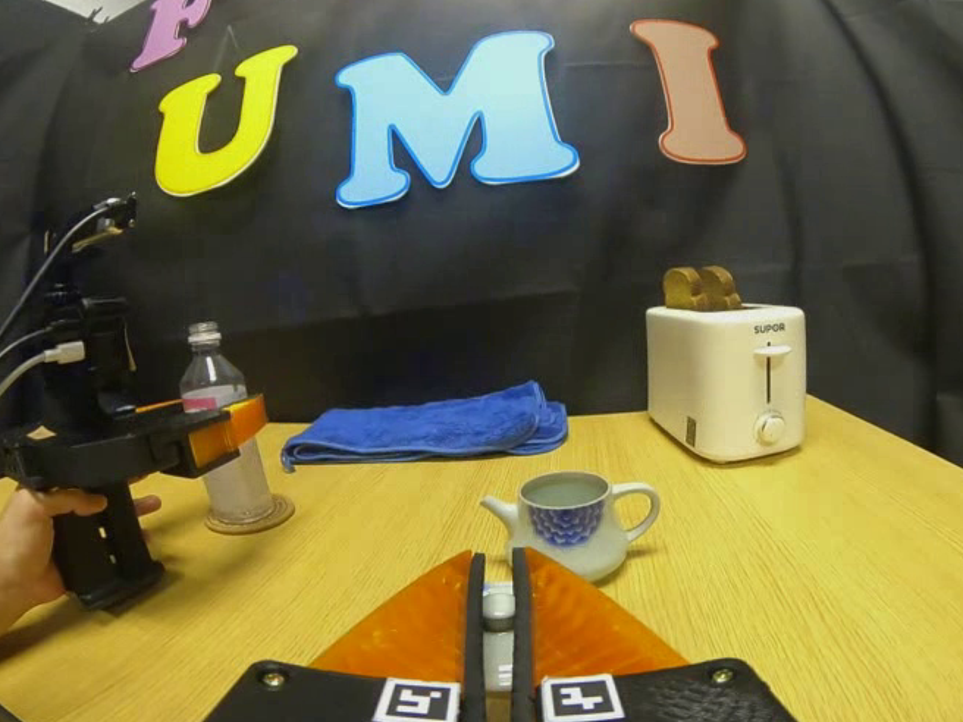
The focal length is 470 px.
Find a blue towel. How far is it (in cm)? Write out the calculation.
Position in the image: (429, 427)
Edge pixels: (298, 433), (566, 416)
Apparent size = sqrt((566 - 298)^2 + (433 - 416)^2) = 269 px
Physical size ≈ 34.7 cm
Depth = focal length * physical size / apparent size = 470 * 34.7 / 269 = 60.6 cm
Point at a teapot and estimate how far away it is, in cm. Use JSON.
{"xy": [576, 521], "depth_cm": 26.4}
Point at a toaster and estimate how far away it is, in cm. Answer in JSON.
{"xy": [725, 379], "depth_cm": 40.5}
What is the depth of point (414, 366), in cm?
67.8
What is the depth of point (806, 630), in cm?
17.0
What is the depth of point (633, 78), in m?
0.583
